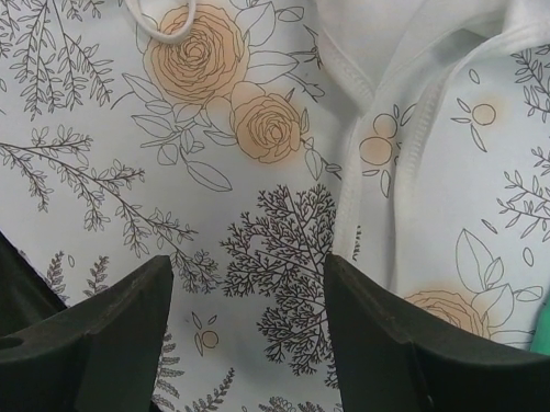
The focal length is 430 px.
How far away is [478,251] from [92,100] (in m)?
0.17

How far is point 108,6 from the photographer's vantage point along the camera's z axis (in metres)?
0.17

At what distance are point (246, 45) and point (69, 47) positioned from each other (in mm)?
73

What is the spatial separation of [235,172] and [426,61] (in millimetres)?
84

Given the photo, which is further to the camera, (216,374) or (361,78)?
(216,374)

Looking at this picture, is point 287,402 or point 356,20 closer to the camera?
point 356,20

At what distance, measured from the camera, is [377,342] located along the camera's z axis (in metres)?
0.09

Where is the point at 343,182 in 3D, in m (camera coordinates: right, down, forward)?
(0.026, -0.009, 0.171)

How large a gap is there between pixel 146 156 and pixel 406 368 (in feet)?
0.44

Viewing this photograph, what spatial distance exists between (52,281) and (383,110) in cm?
15.5

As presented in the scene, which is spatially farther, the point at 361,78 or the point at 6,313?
the point at 6,313

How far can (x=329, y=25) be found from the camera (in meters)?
0.14

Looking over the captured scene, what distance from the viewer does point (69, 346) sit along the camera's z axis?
0.07 m

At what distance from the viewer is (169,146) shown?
0.568 feet

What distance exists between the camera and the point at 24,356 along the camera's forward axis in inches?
2.31

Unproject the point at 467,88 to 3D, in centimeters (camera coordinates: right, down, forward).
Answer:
(7.2, -4.4, 16.6)

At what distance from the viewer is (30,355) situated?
60 mm

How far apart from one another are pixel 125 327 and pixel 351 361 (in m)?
0.06

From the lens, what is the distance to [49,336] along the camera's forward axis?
0.247ft

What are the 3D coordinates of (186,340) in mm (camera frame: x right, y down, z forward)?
(-38, 57, 179)

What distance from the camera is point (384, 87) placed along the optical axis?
16.5cm
